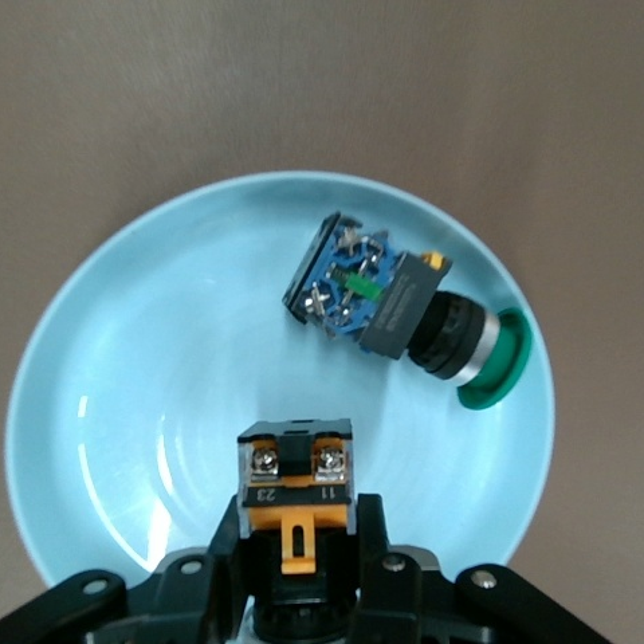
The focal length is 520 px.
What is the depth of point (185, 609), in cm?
9.5
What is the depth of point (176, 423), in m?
0.180
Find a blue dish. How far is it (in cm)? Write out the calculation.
Pixel: (167, 348)
Endpoints: (16, 380), (550, 371)
Size in the image = sqrt((550 - 16)**2 + (380 - 371)**2) = 534 px
Actual size ~ 17.3 cm
Depth = focal length * actual size / size in the image = 520 * 17.3 / 534 = 16.8 cm
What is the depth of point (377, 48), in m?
0.174
